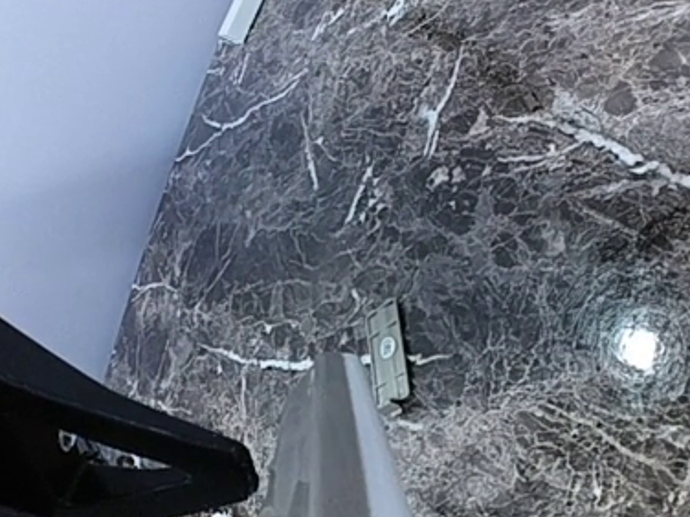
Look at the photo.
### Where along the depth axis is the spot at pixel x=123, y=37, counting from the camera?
734 millimeters

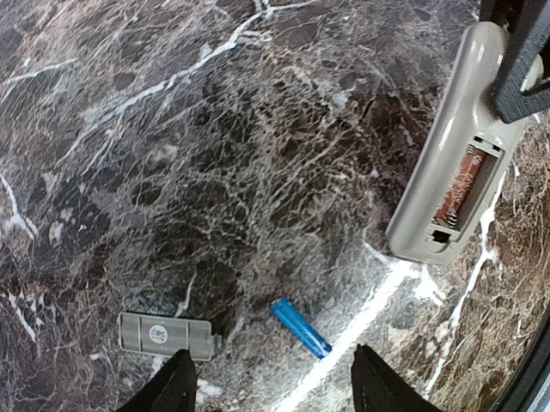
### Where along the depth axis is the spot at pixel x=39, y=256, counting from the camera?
154 millimeters

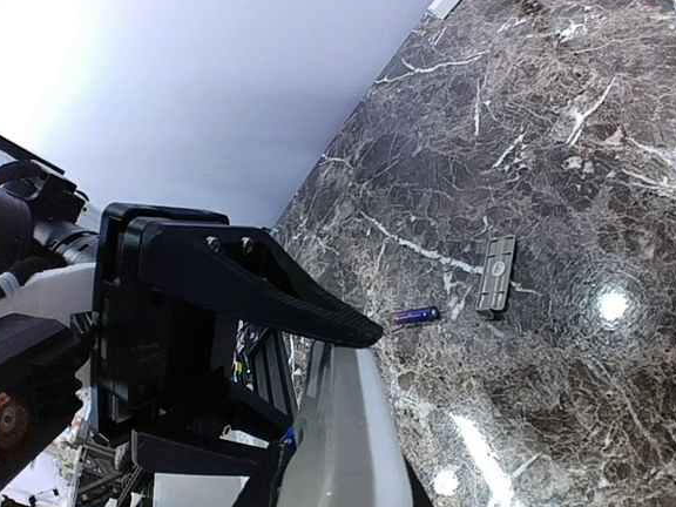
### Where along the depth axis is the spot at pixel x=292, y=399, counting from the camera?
406 millimeters

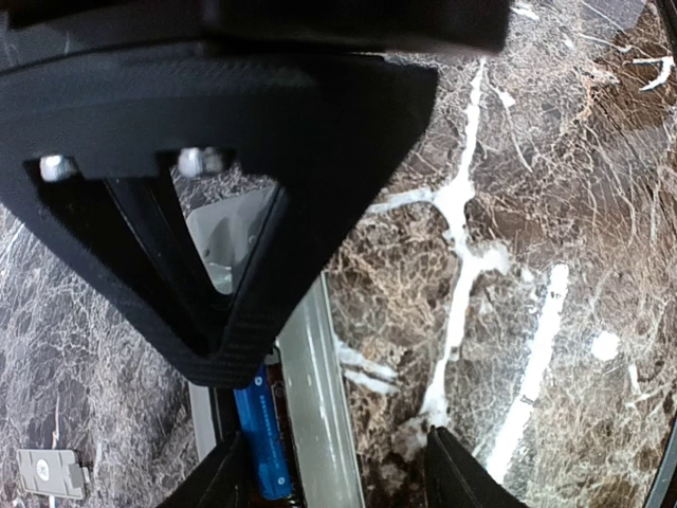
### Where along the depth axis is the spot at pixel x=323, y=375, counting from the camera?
99 millimeters

